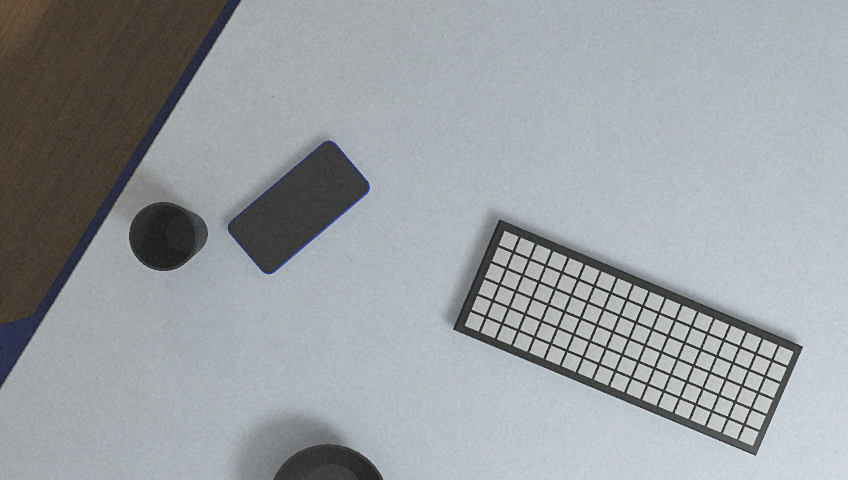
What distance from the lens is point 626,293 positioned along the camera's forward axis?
1144 millimetres

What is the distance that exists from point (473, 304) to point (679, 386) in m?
0.240

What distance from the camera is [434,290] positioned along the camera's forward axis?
116.1 centimetres

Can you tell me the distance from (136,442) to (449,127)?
489mm

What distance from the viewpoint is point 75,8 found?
4.492 ft

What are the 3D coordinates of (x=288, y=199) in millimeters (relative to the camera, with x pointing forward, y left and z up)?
(1149, 147, 44)

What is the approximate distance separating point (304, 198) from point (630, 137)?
0.361m

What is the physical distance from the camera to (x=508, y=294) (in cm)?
114.4

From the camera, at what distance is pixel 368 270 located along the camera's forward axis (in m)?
1.160

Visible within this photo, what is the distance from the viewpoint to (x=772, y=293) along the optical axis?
1.161 m

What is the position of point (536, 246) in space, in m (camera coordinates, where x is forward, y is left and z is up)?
(1.142, -0.121, -0.007)

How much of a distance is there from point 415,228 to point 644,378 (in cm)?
29.7

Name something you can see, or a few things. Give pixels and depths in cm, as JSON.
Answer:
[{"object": "phone", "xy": [298, 207], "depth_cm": 115.0}, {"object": "keyboard", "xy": [627, 337], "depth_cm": 114.9}]

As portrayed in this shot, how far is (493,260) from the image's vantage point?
1.143 m

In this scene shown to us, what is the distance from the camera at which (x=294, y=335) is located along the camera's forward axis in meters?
1.163
